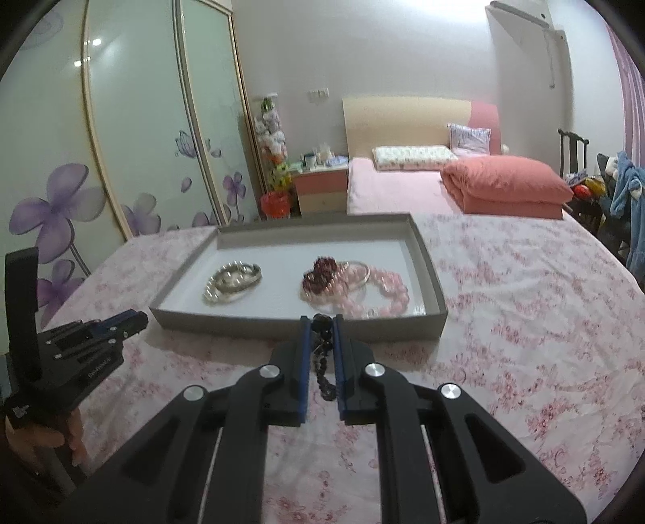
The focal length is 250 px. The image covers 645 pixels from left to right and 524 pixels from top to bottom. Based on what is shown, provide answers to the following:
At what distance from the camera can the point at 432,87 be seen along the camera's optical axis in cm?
159.7

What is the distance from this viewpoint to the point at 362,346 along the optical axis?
0.312 ft

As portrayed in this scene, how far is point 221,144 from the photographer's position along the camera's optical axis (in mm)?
1590

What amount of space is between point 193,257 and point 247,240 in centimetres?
9.6

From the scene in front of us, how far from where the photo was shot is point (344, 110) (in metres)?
1.822

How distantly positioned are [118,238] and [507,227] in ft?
4.166

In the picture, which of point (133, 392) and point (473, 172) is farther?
point (473, 172)

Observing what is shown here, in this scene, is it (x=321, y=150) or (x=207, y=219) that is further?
(x=321, y=150)

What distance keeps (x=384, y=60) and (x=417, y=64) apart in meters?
0.293

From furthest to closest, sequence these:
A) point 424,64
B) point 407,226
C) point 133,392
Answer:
1. point 424,64
2. point 407,226
3. point 133,392

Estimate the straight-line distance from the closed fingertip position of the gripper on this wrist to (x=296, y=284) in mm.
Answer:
173

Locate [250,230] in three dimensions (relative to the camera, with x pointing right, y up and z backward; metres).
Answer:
(-0.118, 0.054, -0.400)

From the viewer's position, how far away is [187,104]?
1171 mm

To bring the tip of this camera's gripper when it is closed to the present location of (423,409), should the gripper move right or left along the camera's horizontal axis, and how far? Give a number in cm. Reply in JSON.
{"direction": "right", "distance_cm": 3.1}

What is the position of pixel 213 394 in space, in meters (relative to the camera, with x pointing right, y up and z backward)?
(-0.036, -0.044, -0.069)

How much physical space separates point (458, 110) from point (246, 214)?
2090 millimetres

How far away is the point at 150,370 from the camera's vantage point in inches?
8.11

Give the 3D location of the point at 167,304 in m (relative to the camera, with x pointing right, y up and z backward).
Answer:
(-0.201, -0.054, -0.278)

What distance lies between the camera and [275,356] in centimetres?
9.0

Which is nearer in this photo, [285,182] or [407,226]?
[407,226]

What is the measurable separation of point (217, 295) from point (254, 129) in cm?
213.0

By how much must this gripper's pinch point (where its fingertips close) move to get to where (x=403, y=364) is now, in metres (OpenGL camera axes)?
(0.069, -0.049, -0.061)

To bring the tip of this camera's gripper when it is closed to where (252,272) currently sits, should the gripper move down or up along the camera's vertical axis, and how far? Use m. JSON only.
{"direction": "up", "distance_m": 0.024}

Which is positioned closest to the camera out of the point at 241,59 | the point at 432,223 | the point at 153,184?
the point at 432,223

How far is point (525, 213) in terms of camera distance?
90.2 centimetres

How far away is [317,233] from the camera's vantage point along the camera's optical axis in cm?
38.0

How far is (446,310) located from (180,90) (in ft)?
5.722
